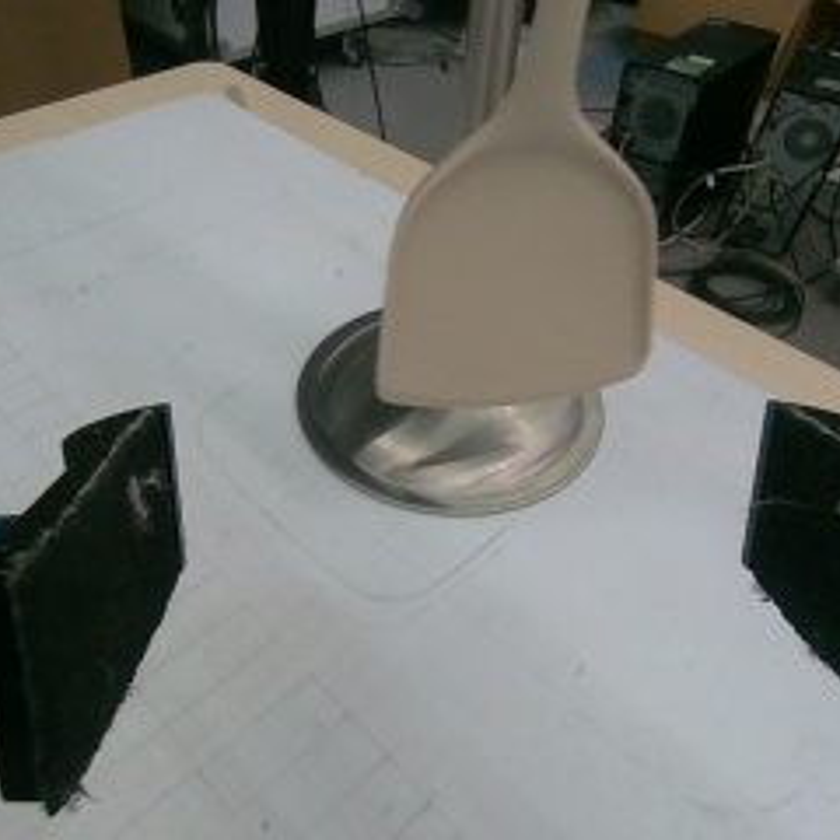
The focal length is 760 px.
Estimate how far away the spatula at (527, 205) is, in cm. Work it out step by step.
Physical size ≈ 6.5 cm
Edges: (412, 197), (653, 214)
Apparent size = sqrt((653 - 412)^2 + (214 - 197)^2) = 242 px
Distance = focal length * physical size / apparent size = 760 * 6.5 / 242 = 20.4 cm
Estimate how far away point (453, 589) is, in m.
0.29
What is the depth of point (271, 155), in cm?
54.8
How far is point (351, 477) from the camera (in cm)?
33.0
